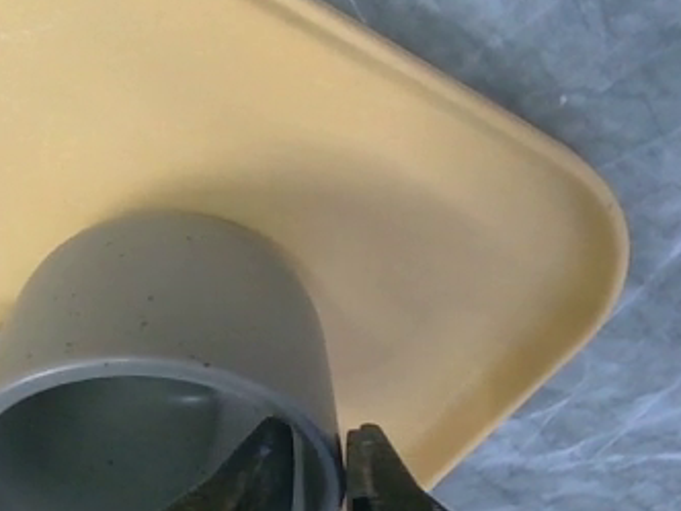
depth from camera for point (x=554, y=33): 15.0 centimetres.
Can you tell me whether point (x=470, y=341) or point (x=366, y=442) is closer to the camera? Point (x=366, y=442).
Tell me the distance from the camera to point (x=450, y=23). 14.8 centimetres.
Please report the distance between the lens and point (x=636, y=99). 15.9 centimetres.
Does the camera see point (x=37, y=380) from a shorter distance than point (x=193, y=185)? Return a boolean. True
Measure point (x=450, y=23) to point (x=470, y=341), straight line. 7.6 centimetres.
